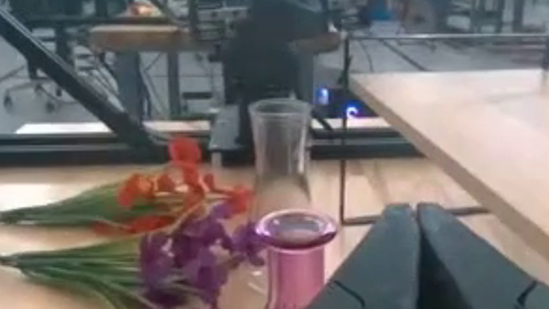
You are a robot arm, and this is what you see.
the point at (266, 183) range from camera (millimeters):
468
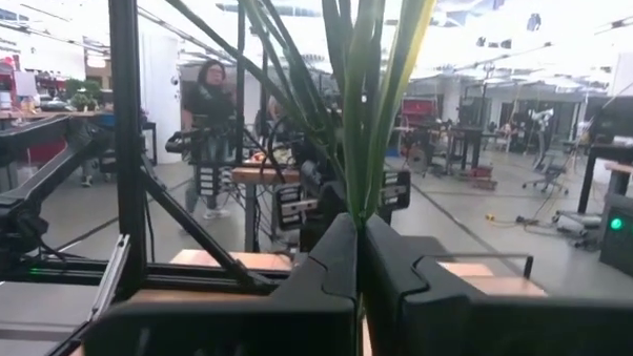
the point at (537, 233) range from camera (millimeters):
3506
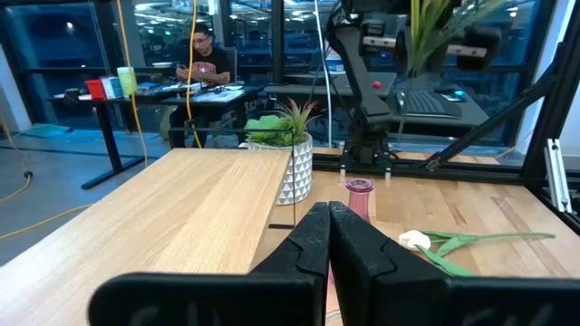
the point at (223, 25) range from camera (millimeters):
3293
